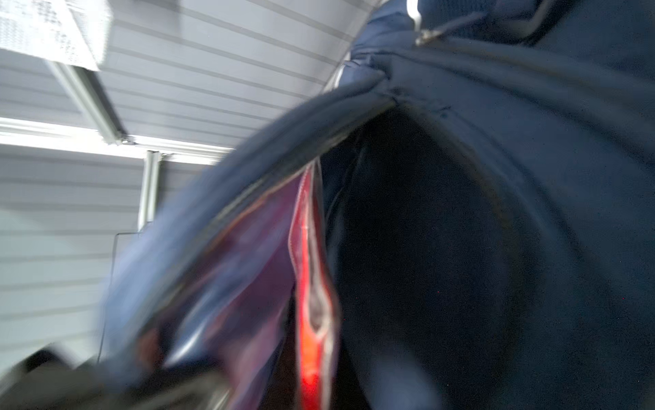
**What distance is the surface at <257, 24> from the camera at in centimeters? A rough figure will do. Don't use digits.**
Thirty-eight centimetres

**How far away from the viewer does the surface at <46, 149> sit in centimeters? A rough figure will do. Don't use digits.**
Fifty-eight centimetres

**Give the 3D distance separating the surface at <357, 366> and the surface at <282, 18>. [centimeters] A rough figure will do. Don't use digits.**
Forty-five centimetres

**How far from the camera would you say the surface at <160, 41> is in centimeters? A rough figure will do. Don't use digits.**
Forty centimetres

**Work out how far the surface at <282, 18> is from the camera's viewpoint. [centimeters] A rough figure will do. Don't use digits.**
Thirty-eight centimetres

